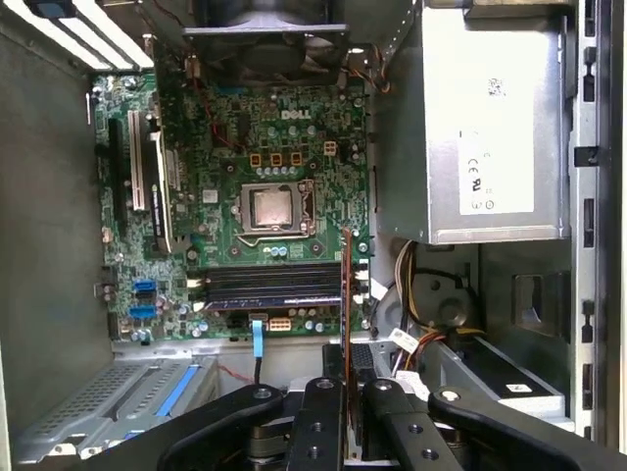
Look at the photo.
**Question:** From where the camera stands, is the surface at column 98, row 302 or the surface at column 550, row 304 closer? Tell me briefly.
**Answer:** The surface at column 550, row 304, by the look of it.

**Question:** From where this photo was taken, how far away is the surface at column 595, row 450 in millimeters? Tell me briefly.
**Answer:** It's about 80mm away.

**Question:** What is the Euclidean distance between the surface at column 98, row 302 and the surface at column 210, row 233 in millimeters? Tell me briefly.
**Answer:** It's about 116mm.

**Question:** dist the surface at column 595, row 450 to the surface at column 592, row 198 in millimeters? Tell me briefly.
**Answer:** Around 172mm.

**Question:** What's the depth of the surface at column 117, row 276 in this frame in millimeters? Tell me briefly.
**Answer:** Its depth is about 353mm.

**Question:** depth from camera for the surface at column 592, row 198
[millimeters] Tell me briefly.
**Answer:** About 208mm from the camera.

